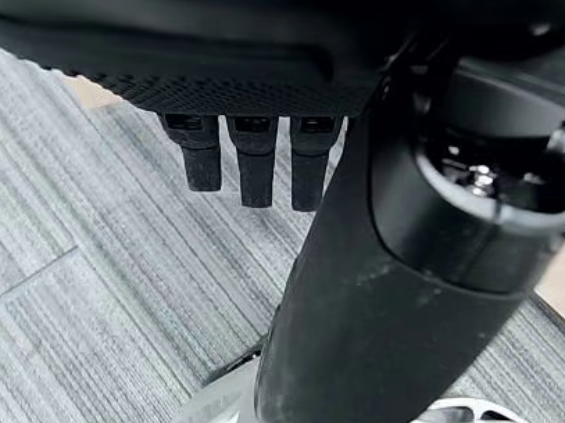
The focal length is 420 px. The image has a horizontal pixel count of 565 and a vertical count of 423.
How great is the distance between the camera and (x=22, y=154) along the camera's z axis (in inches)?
22.98

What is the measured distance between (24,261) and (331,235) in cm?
59.6

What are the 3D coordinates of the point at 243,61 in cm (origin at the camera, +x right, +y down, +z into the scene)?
(-0.5, -2.1, 5.7)

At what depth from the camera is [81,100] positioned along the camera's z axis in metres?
0.610

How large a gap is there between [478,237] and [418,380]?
1.26 inches

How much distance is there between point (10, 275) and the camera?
21.58 inches

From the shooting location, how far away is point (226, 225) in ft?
1.948

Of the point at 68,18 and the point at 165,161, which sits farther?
the point at 165,161

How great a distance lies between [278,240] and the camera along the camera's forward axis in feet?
1.958

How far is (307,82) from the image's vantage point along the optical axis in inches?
2.43

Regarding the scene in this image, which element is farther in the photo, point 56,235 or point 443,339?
point 56,235

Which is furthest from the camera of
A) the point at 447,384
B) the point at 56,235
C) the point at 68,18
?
the point at 56,235

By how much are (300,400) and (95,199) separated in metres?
0.562

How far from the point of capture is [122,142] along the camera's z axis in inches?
23.77

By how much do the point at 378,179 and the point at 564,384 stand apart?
691mm

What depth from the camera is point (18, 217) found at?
0.565m

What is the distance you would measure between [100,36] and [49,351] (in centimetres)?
58.0

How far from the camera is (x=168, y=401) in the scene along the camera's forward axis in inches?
21.18

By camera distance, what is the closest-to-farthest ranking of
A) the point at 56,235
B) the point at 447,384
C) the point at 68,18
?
the point at 68,18 → the point at 447,384 → the point at 56,235

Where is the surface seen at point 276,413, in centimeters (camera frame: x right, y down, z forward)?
(-0.1, 4.4, 9.5)

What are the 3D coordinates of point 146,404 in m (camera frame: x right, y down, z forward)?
(-0.167, 0.236, 0.534)

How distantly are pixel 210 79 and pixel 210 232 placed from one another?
1.761ft

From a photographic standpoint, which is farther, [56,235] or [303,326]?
[56,235]
